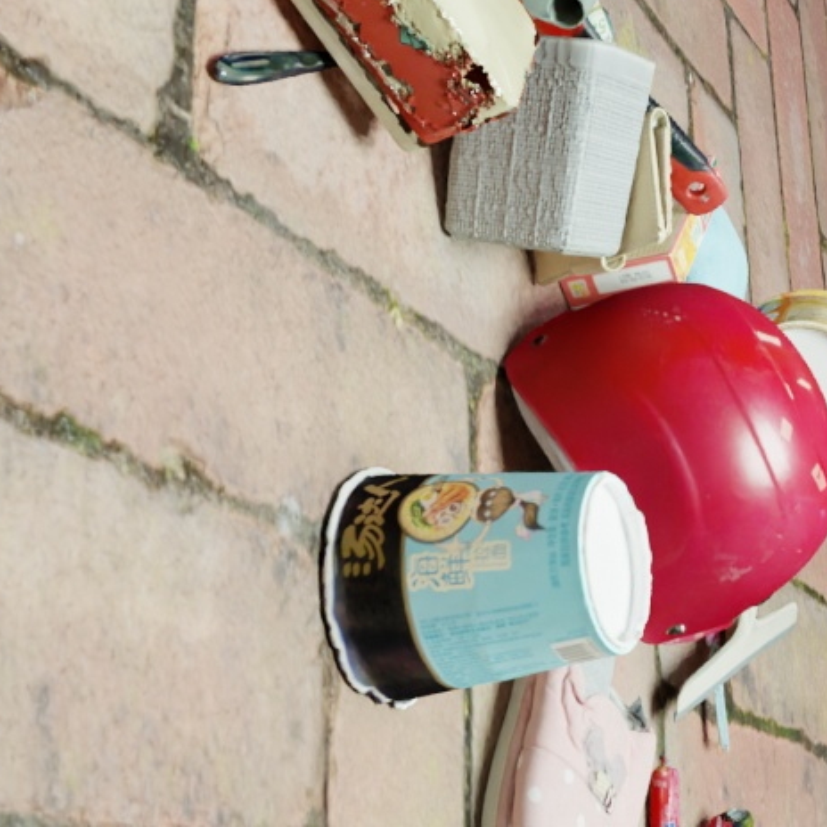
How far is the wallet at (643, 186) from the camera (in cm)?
96.3
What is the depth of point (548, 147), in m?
0.860
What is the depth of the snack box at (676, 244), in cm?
108.1
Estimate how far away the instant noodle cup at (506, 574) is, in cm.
73.4
